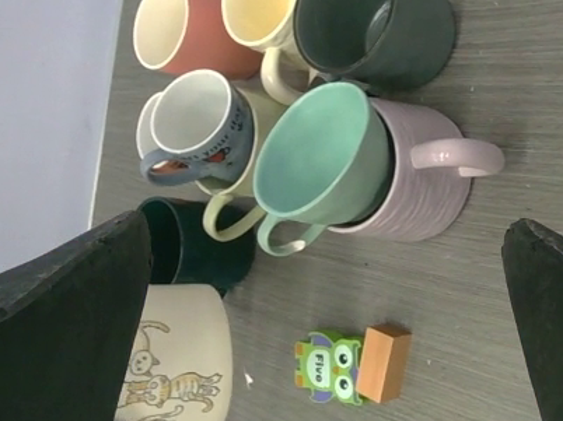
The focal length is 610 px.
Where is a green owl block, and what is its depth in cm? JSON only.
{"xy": [329, 353], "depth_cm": 47.6}
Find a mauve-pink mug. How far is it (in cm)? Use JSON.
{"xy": [441, 158], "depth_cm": 36.3}
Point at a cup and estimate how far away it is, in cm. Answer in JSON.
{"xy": [185, 42], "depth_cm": 50.4}
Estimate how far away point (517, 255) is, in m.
0.14
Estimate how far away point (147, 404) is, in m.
0.35
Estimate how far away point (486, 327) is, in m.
0.41
